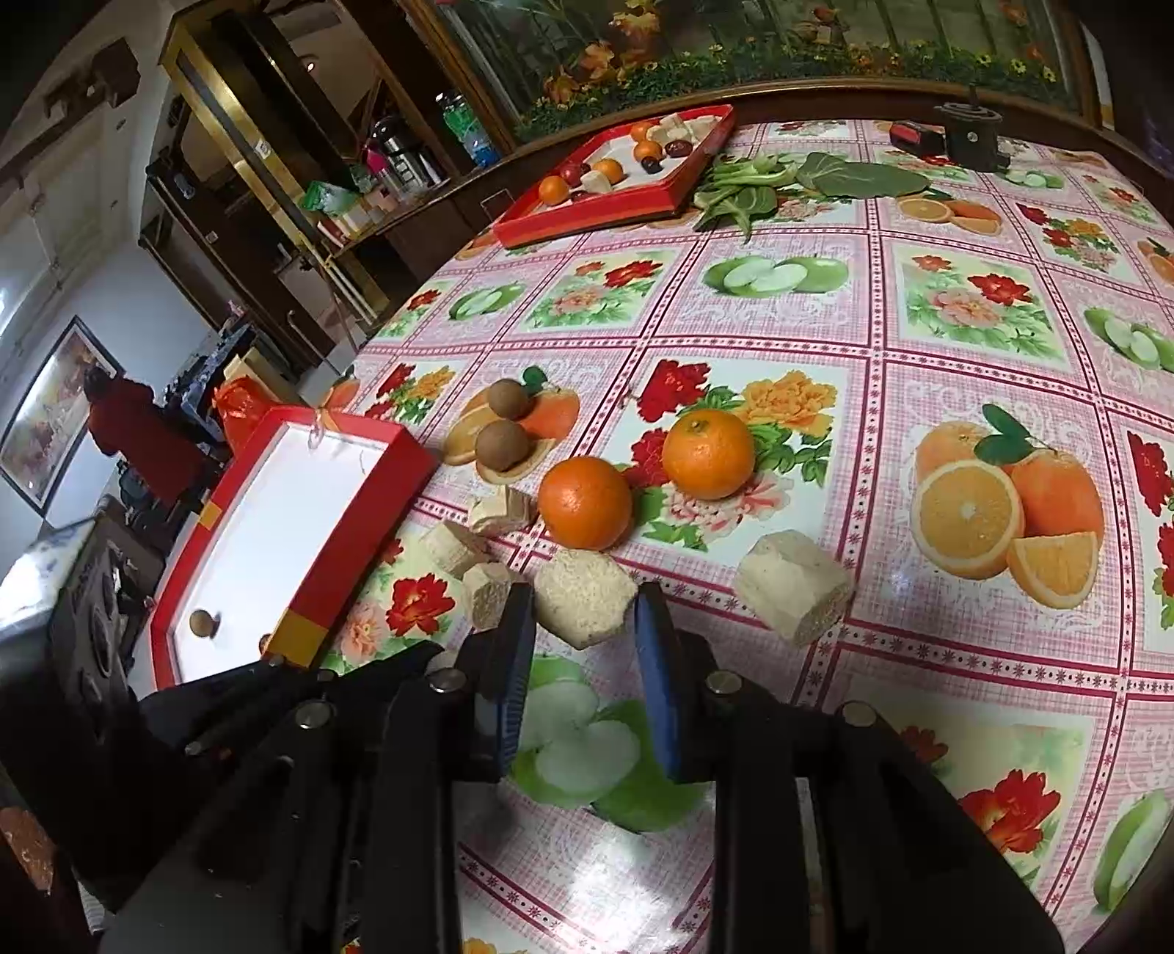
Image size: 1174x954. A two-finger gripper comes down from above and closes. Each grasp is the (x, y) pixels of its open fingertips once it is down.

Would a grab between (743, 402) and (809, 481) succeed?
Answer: No

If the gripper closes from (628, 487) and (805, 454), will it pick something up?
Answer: Yes

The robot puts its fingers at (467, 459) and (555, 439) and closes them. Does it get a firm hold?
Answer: Yes

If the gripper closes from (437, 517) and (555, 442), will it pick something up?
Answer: No

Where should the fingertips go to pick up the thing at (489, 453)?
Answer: [[462, 492], [555, 412]]

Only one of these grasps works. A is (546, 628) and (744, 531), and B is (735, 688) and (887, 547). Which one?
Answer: B

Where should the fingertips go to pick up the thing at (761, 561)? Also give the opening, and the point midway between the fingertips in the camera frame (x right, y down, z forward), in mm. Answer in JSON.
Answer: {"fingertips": [[737, 654], [842, 542]], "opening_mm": 48, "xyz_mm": [64, 34, 122]}

